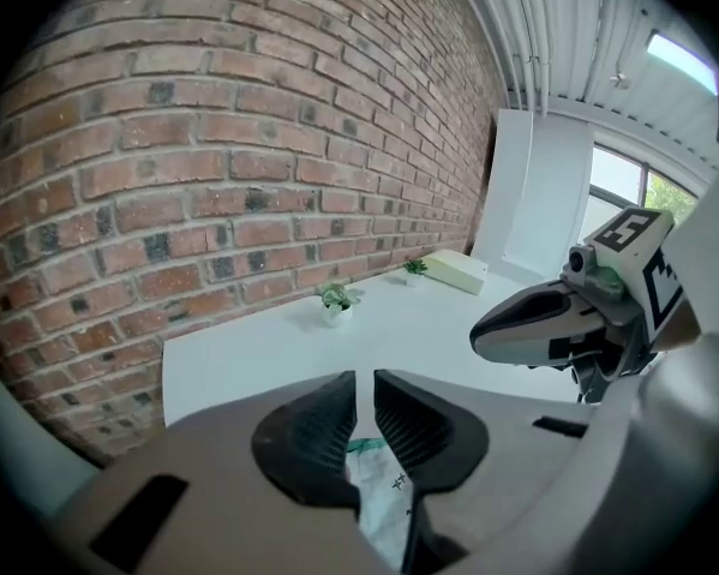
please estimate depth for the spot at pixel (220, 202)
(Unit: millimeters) Approximately 238 mm
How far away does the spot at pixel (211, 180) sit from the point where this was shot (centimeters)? Approximately 21.4 cm
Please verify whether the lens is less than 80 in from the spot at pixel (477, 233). Yes
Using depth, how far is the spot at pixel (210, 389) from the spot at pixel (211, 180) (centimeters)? Approximately 31.4 cm
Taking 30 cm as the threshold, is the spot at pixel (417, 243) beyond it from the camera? Yes
